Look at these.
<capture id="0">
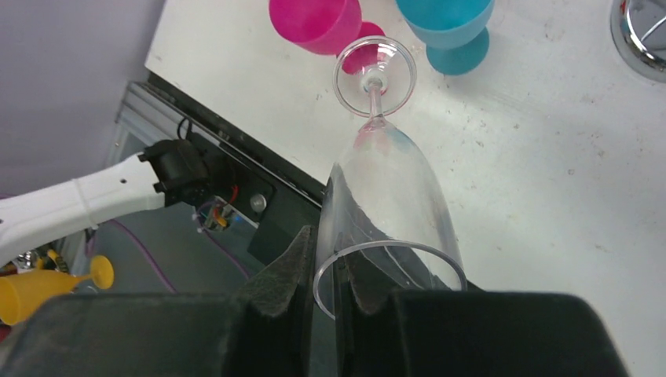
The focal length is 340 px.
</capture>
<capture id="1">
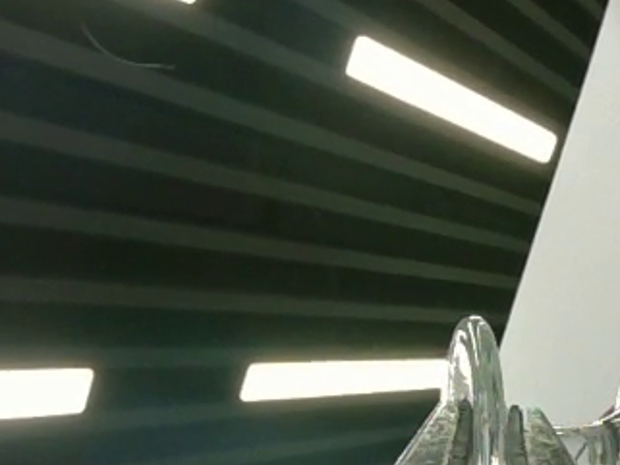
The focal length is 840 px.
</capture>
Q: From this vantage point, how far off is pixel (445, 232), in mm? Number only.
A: 2846
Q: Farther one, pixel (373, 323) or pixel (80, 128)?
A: pixel (373, 323)
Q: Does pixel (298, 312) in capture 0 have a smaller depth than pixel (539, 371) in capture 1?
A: Yes.
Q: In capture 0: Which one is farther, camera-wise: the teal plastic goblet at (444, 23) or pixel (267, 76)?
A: pixel (267, 76)
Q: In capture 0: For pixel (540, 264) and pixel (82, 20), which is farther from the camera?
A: pixel (82, 20)
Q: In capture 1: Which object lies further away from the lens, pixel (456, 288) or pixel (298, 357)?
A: pixel (456, 288)
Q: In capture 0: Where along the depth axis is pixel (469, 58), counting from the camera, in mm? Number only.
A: 418
